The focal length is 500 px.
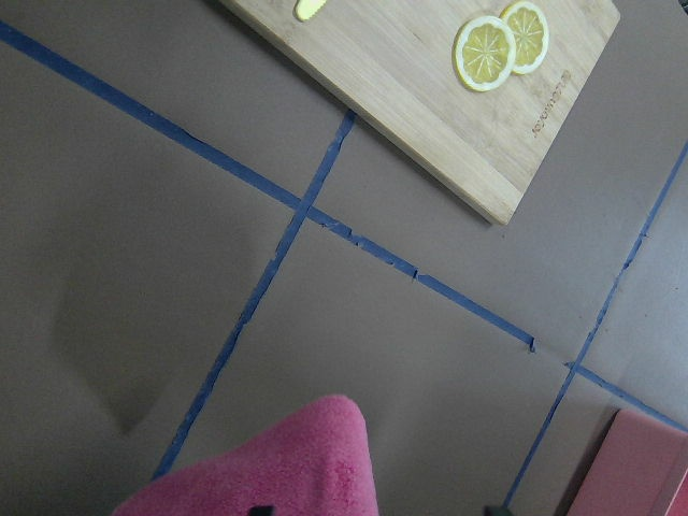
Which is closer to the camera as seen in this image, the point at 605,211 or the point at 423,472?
the point at 423,472

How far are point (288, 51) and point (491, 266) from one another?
0.279 m

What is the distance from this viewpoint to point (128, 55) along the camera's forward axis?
12.58 inches

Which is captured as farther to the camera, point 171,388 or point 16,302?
point 171,388

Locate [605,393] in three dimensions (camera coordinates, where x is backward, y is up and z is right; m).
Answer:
(-0.623, -0.166, 0.326)

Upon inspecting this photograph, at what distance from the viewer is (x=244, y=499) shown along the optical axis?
0.230 metres

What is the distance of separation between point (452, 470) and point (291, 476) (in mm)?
349

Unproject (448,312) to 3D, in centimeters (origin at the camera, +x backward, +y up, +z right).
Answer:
(-48.2, -5.0, 10.0)

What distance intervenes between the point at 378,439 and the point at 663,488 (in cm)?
34.7

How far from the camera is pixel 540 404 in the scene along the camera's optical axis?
0.570 meters

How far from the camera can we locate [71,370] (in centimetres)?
34.3

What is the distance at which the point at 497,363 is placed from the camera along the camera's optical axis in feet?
1.726

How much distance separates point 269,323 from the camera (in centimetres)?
40.1

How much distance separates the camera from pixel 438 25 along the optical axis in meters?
0.396

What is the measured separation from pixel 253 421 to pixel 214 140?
0.226 meters

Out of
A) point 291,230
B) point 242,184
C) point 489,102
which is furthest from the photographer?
point 489,102

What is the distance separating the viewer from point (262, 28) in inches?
13.44

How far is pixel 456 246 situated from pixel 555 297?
155 millimetres

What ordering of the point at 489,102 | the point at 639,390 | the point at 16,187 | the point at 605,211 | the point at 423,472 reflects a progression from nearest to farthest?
the point at 16,187, the point at 489,102, the point at 423,472, the point at 605,211, the point at 639,390

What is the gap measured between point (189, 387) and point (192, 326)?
1.92 inches

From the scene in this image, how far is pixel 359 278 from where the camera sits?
43.0 cm

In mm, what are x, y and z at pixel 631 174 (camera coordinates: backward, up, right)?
(-561, 97, 322)
